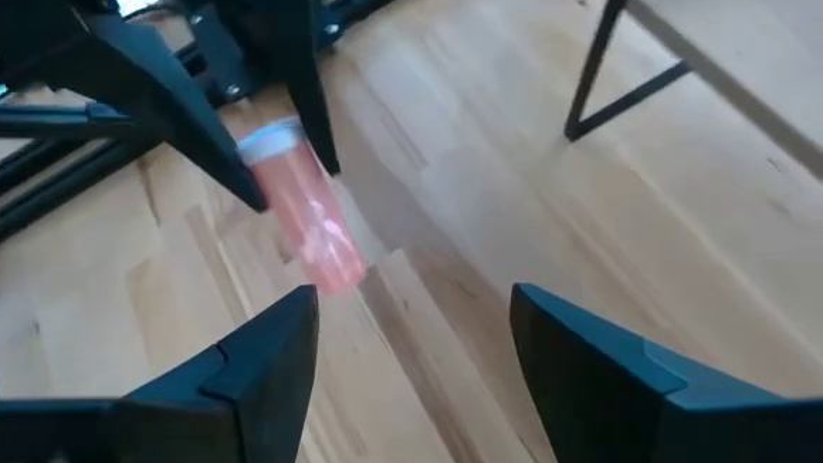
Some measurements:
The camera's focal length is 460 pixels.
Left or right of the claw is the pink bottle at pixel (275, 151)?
left
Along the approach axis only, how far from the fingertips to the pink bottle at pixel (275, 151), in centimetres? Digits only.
6.8
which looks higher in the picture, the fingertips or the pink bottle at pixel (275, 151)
the pink bottle at pixel (275, 151)
